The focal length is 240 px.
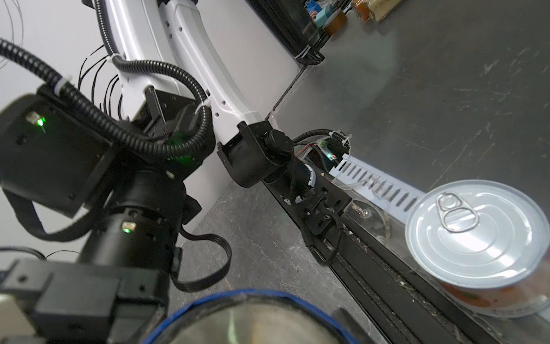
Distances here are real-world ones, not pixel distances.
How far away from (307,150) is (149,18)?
316mm

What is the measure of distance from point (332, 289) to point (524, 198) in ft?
0.635

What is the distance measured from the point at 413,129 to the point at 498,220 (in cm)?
18.3

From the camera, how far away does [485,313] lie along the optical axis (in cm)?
19.7

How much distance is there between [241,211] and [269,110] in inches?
11.43

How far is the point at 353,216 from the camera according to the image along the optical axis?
1.075 feet

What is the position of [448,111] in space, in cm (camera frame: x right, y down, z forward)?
(20.8, -6.7, 31.8)

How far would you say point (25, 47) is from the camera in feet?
1.444

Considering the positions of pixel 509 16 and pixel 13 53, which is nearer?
pixel 13 53

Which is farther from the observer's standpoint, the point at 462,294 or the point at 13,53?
the point at 462,294

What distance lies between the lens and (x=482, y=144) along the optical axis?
0.896 feet

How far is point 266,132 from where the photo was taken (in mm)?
333

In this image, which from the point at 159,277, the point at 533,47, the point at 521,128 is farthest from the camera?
the point at 533,47

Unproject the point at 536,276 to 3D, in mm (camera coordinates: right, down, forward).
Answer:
(156, 59, 161)

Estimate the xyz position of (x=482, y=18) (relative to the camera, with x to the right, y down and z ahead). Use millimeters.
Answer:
(273, -190, 359)

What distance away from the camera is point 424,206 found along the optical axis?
214mm

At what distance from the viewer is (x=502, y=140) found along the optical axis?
0.862 ft

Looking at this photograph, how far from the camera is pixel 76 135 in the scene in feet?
0.480

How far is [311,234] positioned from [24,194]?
314 mm

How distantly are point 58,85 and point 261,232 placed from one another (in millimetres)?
357

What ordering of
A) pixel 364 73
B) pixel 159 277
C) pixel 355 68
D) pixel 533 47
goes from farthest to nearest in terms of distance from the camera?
pixel 355 68 > pixel 364 73 > pixel 533 47 > pixel 159 277

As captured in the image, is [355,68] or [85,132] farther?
[355,68]

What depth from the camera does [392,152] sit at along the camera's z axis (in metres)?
0.342
